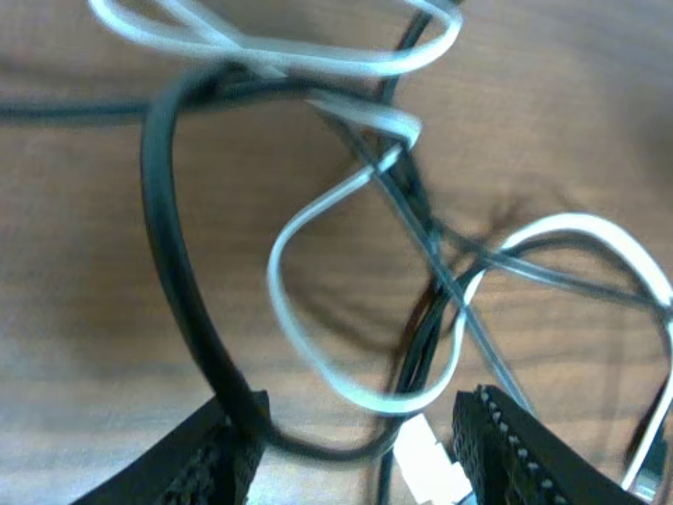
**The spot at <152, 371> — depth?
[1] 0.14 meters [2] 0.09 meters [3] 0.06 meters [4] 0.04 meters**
1

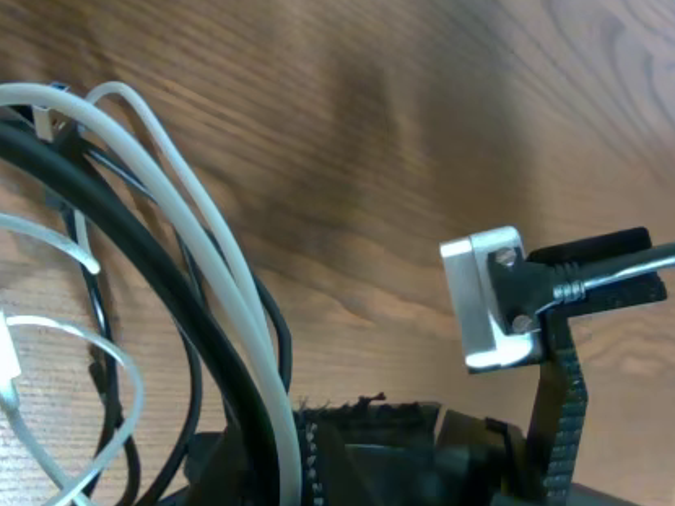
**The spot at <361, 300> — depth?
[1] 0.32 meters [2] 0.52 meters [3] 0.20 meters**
1

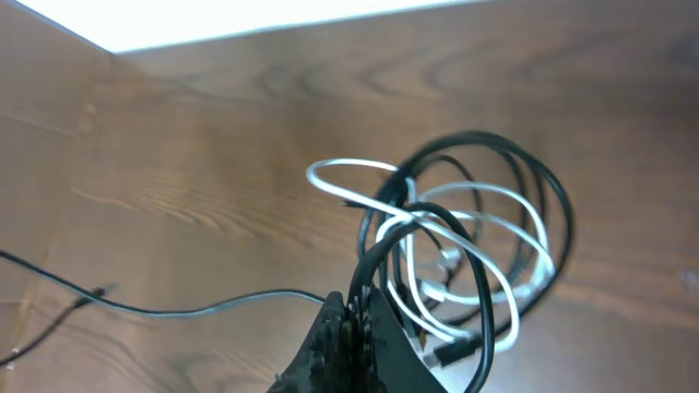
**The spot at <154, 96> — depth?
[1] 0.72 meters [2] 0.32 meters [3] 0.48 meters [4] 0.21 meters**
1

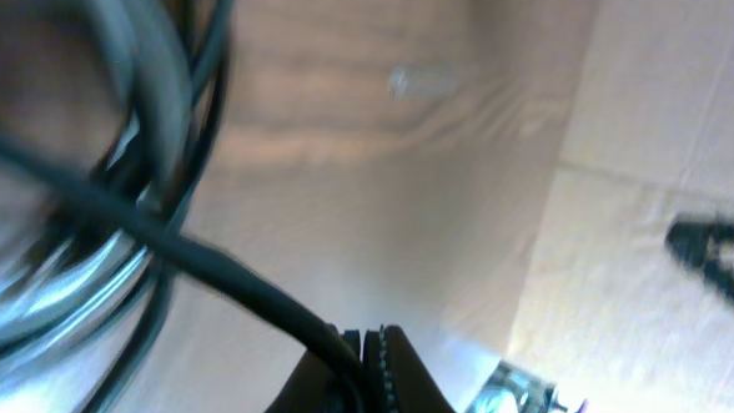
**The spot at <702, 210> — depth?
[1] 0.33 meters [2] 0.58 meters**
2

